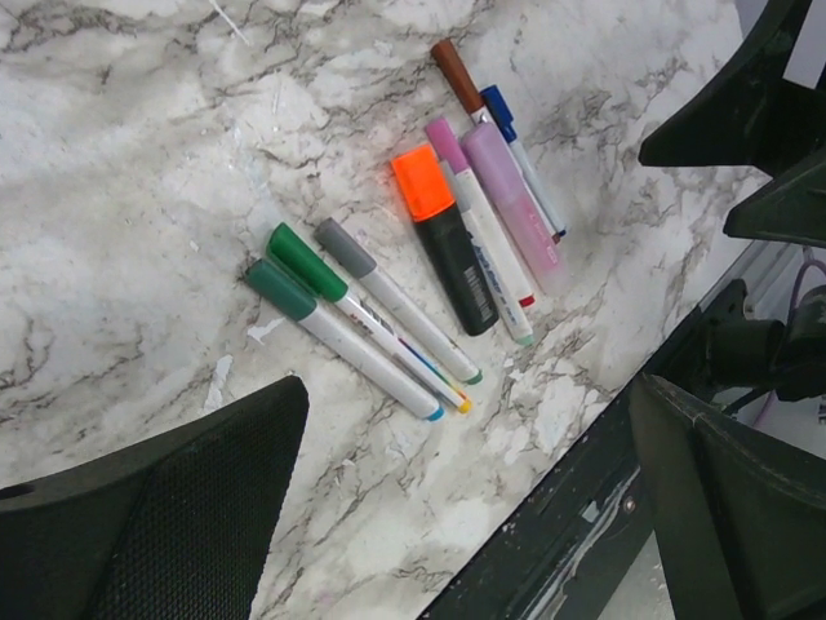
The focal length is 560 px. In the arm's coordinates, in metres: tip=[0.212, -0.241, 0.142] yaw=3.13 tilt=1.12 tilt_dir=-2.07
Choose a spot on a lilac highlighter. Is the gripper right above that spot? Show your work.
Lilac highlighter: at (487, 151)
Where the gripper would land: (263, 370)
Gap right in the picture ≈ 0.117 m
Gap up in the picture ≈ 0.119 m
Picture right, in the arm's axes = (cos(yaw), sin(yaw)) = (cos(3.13), sin(3.13)) = (-1.000, 0.012)
Picture up, in the arm's axes = (-sin(yaw), cos(yaw)) = (-0.012, -1.000)
Move = gap right × picture right + gap up × picture up = 0.117 × (-1.000, 0.012) + 0.119 × (-0.012, -1.000) = (-0.118, -0.118) m
Goal = tip + move = (0.212, -0.241) + (-0.118, -0.118) = (0.094, -0.359) m
Length of the move = √((-0.118)² + (-0.118)²) = 0.167 m
Lined up (within 0.02 m)? 0.167 ≥ 0.02, so no
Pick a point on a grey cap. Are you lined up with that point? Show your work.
Grey cap: at (331, 235)
Where the gripper would land: (263, 370)
Gap right in the picture ≈ 0.027 m
Gap up in the picture ≈ 0.061 m
Picture right, in the arm's axes = (cos(yaw), sin(yaw)) = (cos(3.13), sin(3.13)) = (-1.000, 0.012)
Picture up, in the arm's axes = (-sin(yaw), cos(yaw)) = (-0.012, -1.000)
Move = gap right × picture right + gap up × picture up = 0.027 × (-1.000, 0.012) + 0.061 × (-0.012, -1.000) = (-0.028, -0.061) m
Goal = tip + move = (0.212, -0.241) + (-0.028, -0.061) = (0.184, -0.302) m
Length of the move = √((-0.028)² + (-0.061)²) = 0.067 m
Lined up (within 0.02 m)? 0.067 ≥ 0.02, so no
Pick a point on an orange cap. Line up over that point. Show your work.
Orange cap: at (422, 184)
Where the gripper would land: (263, 370)
Gap right in the picture ≈ 0.074 m
Gap up in the picture ≈ 0.093 m
Picture right, in the arm's axes = (cos(yaw), sin(yaw)) = (cos(3.13), sin(3.13)) = (-1.000, 0.012)
Picture up, in the arm's axes = (-sin(yaw), cos(yaw)) = (-0.012, -1.000)
Move = gap right × picture right + gap up × picture up = 0.074 × (-1.000, 0.012) + 0.093 × (-0.012, -1.000) = (-0.075, -0.092) m
Goal = tip + move = (0.212, -0.241) + (-0.075, -0.092) = (0.137, -0.333) m
Length of the move = √((-0.075)² + (-0.092)²) = 0.119 m
Lined up already (within 0.02 m)? 0.119 ≥ 0.02, so no
